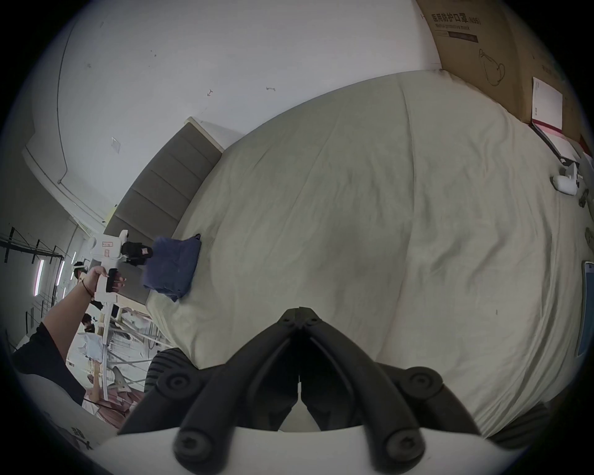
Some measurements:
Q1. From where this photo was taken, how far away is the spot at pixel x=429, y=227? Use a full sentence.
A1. Seen from the camera, the spot at pixel x=429, y=227 lies at a depth of 18.9 cm.

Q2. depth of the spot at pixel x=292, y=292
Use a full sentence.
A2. Seen from the camera, the spot at pixel x=292, y=292 lies at a depth of 25.4 cm.

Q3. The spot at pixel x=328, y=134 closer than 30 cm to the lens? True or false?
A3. False

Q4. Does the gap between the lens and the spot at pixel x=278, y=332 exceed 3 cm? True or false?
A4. True

